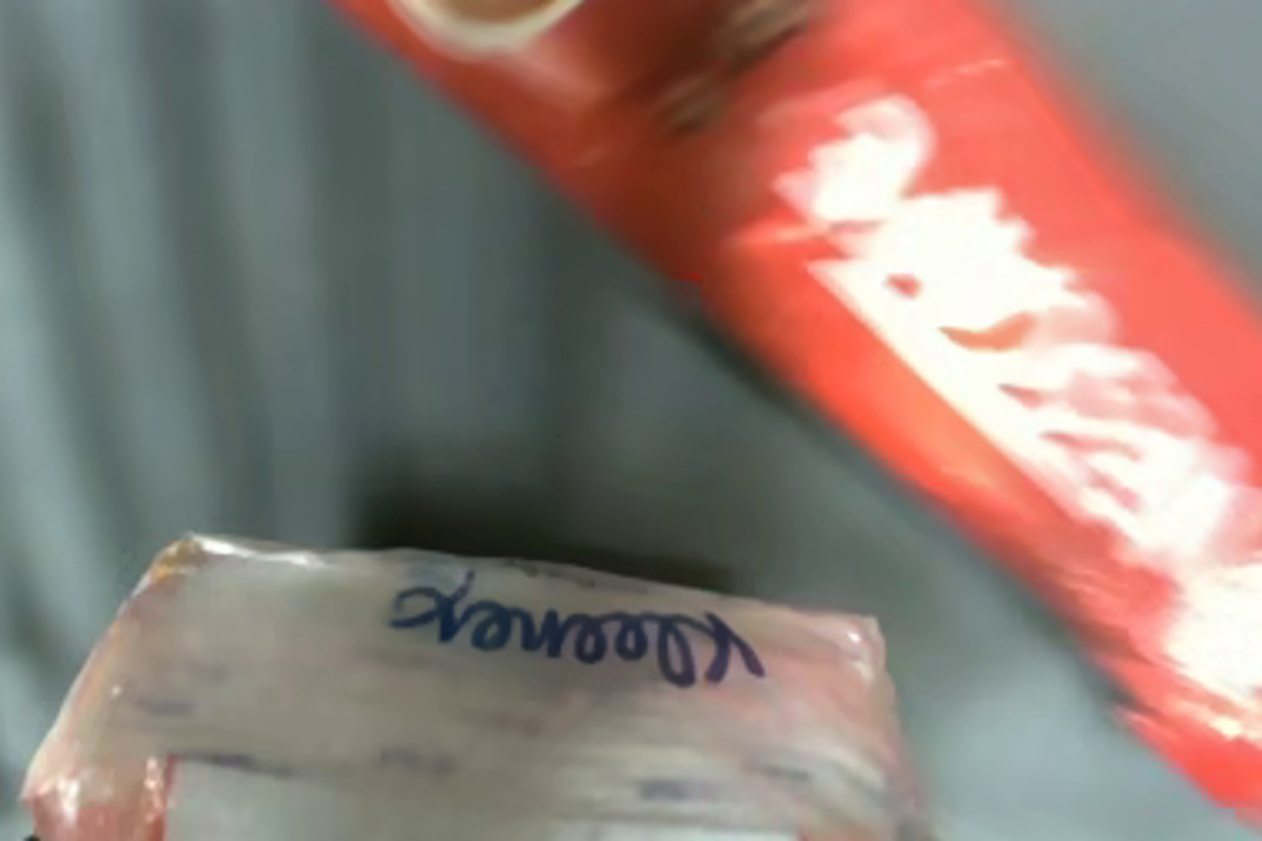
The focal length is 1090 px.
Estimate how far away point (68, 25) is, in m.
0.080
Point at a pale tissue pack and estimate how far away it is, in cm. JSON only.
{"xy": [462, 799], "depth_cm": 6.5}
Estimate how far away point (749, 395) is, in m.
0.094
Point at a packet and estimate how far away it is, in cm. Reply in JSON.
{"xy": [692, 11], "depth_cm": 6.7}
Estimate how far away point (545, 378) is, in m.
0.093
